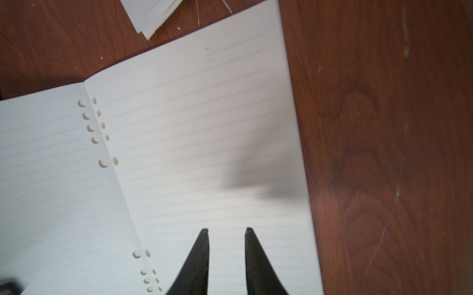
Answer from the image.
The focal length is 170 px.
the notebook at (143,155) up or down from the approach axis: up
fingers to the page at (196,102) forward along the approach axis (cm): 5
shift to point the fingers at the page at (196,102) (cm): left by 2 / up by 6
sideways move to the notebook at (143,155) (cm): left by 7
